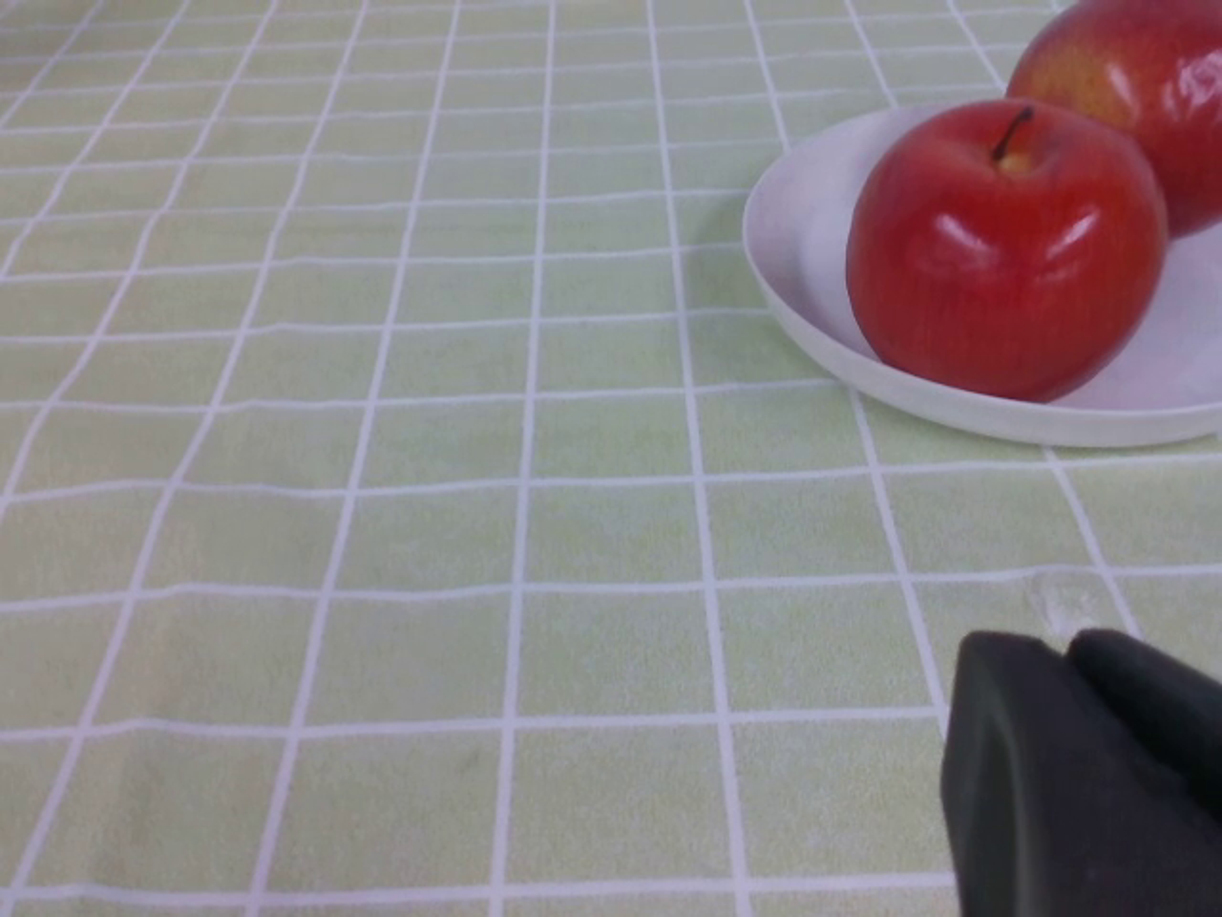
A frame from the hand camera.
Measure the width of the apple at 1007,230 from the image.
7.9 centimetres.
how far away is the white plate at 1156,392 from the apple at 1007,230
8.3 centimetres.
